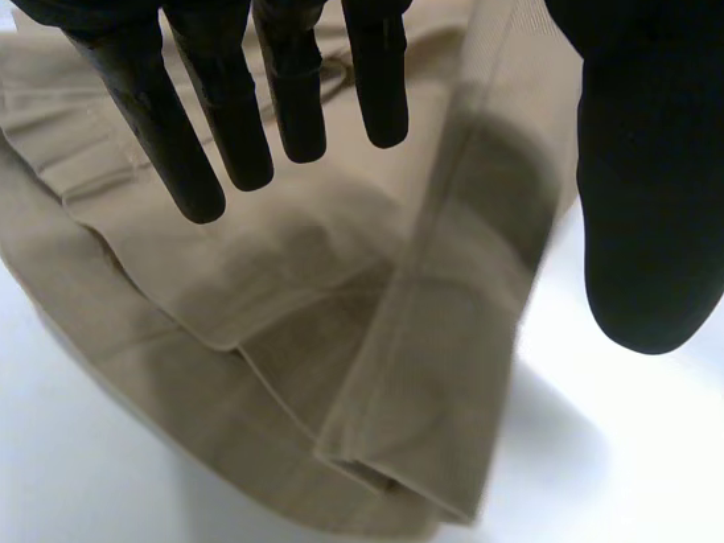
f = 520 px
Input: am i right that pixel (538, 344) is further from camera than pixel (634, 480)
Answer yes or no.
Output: yes
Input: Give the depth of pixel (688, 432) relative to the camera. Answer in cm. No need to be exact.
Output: about 28 cm
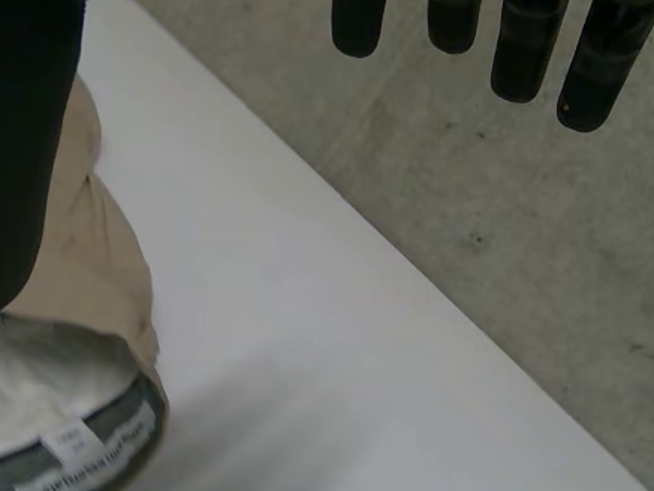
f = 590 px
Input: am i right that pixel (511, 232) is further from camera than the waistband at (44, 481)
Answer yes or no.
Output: yes
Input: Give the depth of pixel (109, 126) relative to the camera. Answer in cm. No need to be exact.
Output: about 54 cm
